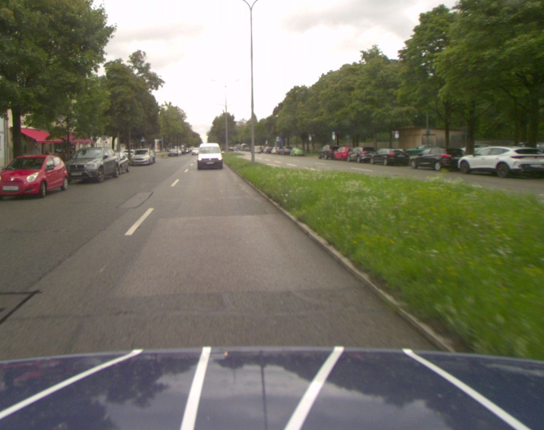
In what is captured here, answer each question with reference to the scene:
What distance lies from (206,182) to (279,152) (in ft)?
200

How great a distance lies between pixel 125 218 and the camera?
9.18m

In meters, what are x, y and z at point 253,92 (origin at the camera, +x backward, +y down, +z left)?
(-21.72, -7.00, 1.14)

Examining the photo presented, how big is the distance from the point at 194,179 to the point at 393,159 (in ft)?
57.4

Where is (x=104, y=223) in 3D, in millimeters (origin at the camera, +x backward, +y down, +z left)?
(-8629, 207, 3886)

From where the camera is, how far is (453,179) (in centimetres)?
2173

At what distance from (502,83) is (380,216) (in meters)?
19.1

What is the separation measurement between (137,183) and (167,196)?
5.84 meters

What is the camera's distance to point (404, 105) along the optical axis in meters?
30.5

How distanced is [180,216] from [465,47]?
62.3ft

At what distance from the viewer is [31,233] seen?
25.0 ft

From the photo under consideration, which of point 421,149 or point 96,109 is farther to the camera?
point 421,149

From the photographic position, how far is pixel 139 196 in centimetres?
1303

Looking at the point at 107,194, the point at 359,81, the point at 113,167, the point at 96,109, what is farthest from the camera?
the point at 359,81

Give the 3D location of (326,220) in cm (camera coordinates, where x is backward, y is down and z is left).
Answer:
(-712, 6, -87)

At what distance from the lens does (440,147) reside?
5765 cm

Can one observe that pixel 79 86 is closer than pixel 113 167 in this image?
Yes

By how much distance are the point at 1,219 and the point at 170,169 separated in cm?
1969

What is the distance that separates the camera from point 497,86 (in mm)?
22187

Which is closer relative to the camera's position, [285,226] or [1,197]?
[285,226]

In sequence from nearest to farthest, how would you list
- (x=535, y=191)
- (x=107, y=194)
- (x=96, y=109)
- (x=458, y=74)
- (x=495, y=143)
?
(x=107, y=194), (x=535, y=191), (x=96, y=109), (x=458, y=74), (x=495, y=143)

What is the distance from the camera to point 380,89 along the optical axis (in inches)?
1435

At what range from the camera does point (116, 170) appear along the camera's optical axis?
20395 mm
